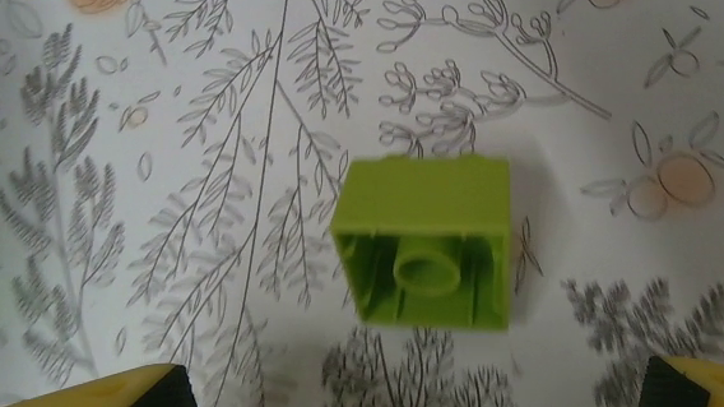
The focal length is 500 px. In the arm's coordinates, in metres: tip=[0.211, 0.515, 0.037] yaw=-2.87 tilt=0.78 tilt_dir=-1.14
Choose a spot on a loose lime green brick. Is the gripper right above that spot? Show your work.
Loose lime green brick: pixel (430, 240)
Going straight down, the gripper lands at: (430, 381)
Offset right in the picture ~ 0.004 m
Offset up in the picture ~ 0.025 m
Picture right, in the arm's axes = (cos(yaw), sin(yaw)) = (cos(-2.87), sin(-2.87)) = (-0.963, -0.268)
Picture up, in the arm's axes = (-sin(yaw), cos(yaw)) = (0.268, -0.963)
Move = offset right * picture right + offset up * picture up = 0.004 * (-0.963, -0.268) + 0.025 * (0.268, -0.963) = (0.003, -0.025) m
New position = tip + move = (0.211, 0.515) + (0.003, -0.025) = (0.214, 0.490) m
Distance to move = sqrt(0.003**2 + (-0.025)**2) = 0.025 m
Lined up (within 0.02 m)? 0.025 >= 0.02, so no
